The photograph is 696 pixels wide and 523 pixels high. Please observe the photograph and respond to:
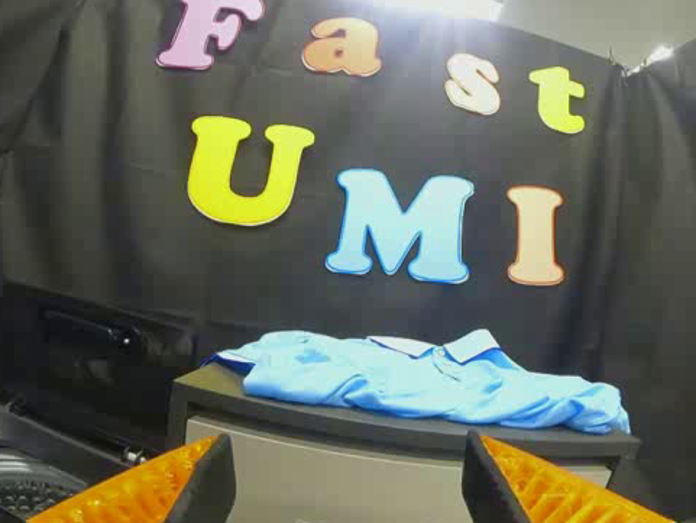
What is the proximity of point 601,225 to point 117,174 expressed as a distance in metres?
1.29

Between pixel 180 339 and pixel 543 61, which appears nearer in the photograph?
pixel 180 339

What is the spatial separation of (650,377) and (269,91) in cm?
128.2

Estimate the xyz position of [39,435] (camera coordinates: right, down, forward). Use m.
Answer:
(-0.449, 0.293, 0.519)

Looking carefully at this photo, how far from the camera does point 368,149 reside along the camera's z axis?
117.0cm

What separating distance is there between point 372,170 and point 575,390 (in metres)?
0.91

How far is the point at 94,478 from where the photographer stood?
19.77 inches

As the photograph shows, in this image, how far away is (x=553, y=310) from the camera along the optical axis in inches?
44.38

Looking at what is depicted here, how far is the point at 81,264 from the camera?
1015 millimetres

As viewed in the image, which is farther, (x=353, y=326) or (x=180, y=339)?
(x=353, y=326)

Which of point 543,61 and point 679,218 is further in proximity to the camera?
point 543,61

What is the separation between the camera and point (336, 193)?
1166 mm

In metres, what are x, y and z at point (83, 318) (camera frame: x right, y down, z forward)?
(-0.357, 0.090, 0.552)

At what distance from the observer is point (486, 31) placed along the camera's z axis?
1228mm

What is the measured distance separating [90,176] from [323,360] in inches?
37.67

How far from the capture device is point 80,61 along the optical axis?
0.99 metres

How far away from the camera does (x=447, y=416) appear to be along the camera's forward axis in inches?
13.35

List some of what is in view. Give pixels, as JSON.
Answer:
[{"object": "light blue shirt", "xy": [423, 381]}]
